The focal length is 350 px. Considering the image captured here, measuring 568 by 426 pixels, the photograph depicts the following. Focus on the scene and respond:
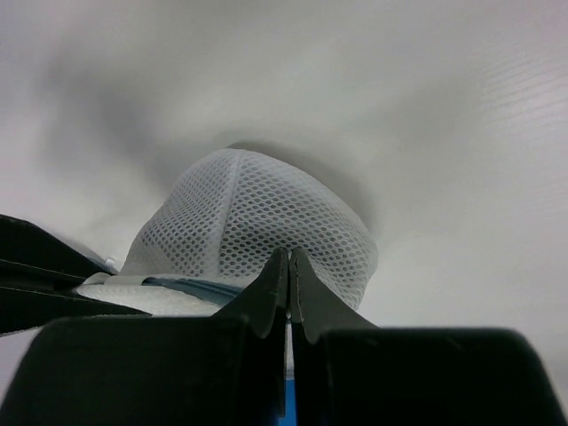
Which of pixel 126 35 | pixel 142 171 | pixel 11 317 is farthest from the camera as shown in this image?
pixel 142 171

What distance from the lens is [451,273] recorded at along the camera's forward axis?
26.6 cm

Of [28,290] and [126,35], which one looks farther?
[126,35]

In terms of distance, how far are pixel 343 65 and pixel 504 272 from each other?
0.19 meters

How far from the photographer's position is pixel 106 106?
10.42 inches

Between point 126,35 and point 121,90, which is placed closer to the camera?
point 126,35

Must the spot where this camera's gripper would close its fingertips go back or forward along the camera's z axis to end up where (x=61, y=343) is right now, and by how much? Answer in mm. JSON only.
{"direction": "back", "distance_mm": 116}

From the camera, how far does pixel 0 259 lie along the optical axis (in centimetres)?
15.4

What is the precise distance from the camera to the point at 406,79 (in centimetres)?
17.4

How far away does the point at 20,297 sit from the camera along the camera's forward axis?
155mm

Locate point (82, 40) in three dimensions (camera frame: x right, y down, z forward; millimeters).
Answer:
(-136, -115, 226)

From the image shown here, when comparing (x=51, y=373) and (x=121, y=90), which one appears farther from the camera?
(x=121, y=90)

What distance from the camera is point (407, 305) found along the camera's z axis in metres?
0.32

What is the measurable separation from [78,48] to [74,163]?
0.14 metres

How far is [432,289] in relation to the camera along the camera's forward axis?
0.29 metres

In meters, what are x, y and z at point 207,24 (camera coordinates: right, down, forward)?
(-0.045, -0.104, 0.189)

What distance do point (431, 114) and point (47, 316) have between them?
21.4 cm

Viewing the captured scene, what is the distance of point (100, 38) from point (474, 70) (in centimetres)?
22.1

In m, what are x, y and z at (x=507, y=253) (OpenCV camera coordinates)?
(0.148, 0.027, 0.232)

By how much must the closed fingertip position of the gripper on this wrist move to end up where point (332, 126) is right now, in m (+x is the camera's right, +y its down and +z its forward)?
(0.025, -0.072, 0.060)

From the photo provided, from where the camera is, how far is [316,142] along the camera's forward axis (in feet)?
0.73

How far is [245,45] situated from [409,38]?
0.284 ft

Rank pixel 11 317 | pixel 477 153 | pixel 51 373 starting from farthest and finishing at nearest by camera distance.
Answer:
1. pixel 477 153
2. pixel 11 317
3. pixel 51 373

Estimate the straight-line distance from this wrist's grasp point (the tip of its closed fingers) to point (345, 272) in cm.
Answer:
7.4

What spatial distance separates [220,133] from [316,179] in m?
0.08

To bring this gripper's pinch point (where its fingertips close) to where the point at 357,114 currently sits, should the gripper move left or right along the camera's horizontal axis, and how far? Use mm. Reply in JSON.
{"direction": "right", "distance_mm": 38}

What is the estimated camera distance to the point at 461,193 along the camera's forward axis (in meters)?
0.21
